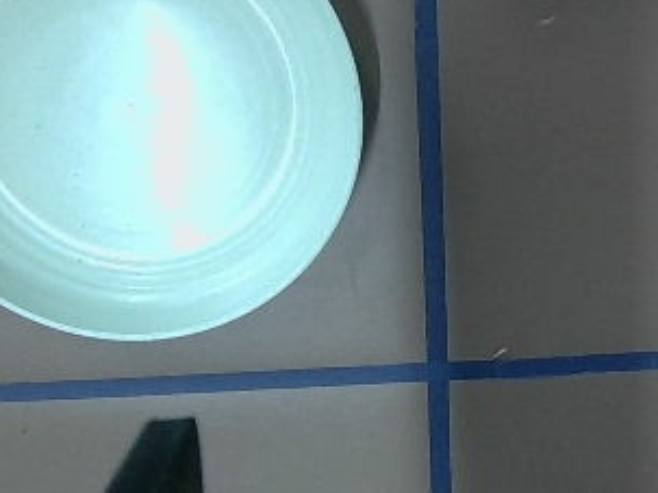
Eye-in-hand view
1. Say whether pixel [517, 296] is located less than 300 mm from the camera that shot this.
no
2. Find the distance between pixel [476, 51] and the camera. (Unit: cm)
about 42.7 cm
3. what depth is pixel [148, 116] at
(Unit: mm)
about 442 mm
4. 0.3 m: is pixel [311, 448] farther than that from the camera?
yes
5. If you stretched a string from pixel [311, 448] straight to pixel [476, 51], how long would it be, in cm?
about 20.9 cm
